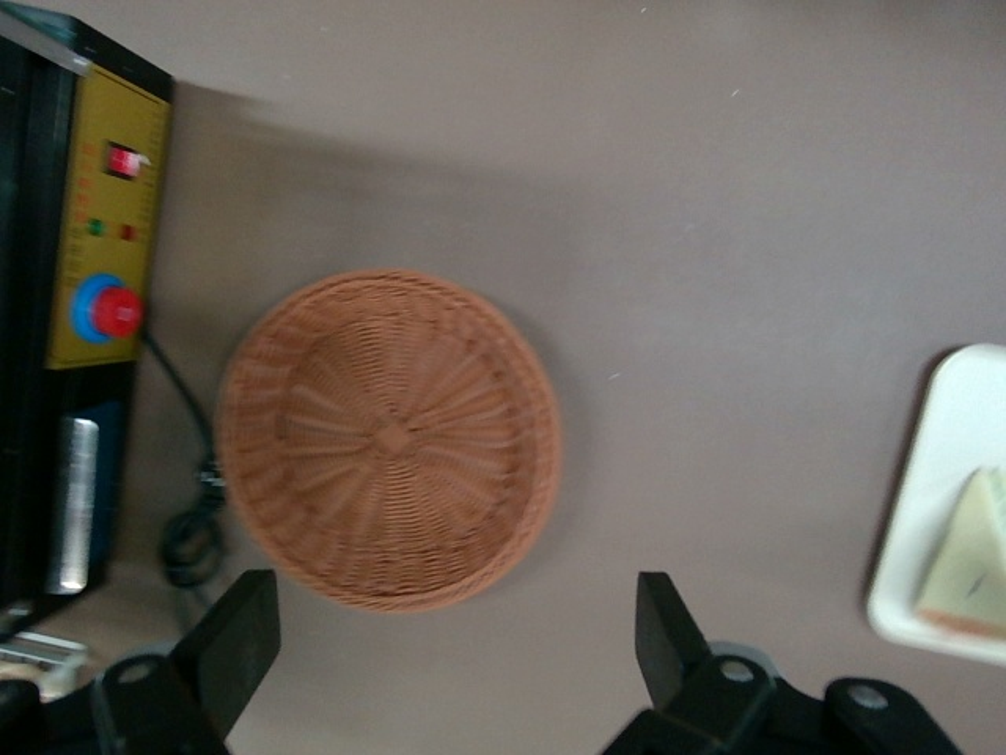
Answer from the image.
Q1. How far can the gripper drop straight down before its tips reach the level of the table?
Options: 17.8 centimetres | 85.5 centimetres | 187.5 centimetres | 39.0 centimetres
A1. 39.0 centimetres

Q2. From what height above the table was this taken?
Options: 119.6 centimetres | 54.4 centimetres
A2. 54.4 centimetres

